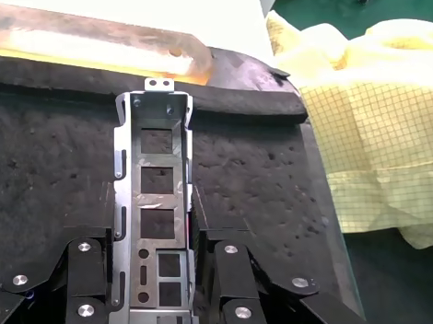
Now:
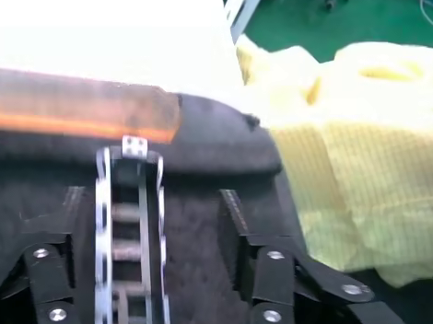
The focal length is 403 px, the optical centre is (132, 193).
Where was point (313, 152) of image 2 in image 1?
[340, 113]
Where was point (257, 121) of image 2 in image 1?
[285, 75]
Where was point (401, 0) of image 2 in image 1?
out of view
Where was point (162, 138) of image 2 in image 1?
[194, 85]
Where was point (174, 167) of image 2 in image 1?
[206, 106]
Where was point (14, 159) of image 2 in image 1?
[59, 95]
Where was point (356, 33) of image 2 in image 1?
hidden
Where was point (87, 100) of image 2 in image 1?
[126, 49]
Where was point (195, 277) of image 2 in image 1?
[223, 206]
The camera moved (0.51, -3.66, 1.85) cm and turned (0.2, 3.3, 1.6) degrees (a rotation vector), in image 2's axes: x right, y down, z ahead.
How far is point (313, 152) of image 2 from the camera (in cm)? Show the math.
In image 1: (340, 113)
Lens distortion: small
With the camera's turn undone = (340, 113) rotated by (-0.2, -3.3, -1.6) degrees = (309, 111)
Disparity in y = 111 - 152 = -41 px
Pixels from centre = 111 - 193 = -82 px
Depth = (focal length * move down - pixels from centre * move ahead) / disparity = (403 * (-3.66) - (-82) * 1.85) / (-41) = (-1474.98 - (-151.7)) / (-41) = -1323.28 / (-41) = 32.3 cm
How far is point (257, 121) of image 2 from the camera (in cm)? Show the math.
In image 1: (285, 75)
Lens distortion: small
With the camera's turn undone = (285, 75) rotated by (-0.2, -3.3, -1.6) degrees = (256, 75)
Disparity in y = 75 - 121 = -46 px
Pixels from centre = 75 - 193 = -118 px
Depth = (focal length * move down - pixels from centre * move ahead) / disparity = (403 * (-3.66) - (-118) * 1.85) / (-46) = (-1474.98 - (-218.3)) / (-46) = -1256.68 / (-46) = 27.3 cm
